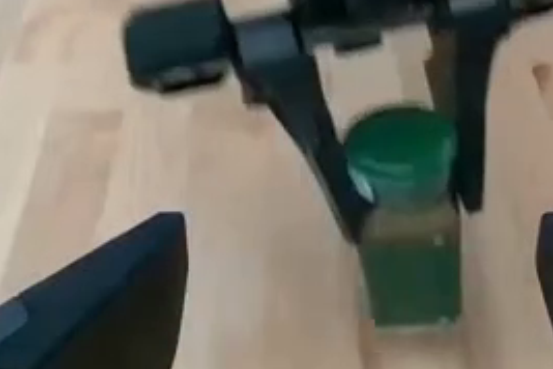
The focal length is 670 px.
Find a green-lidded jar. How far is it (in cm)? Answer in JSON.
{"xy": [400, 142], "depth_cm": 25.9}
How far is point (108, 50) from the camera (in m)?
0.49
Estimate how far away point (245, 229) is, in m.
0.38
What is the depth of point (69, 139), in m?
0.43
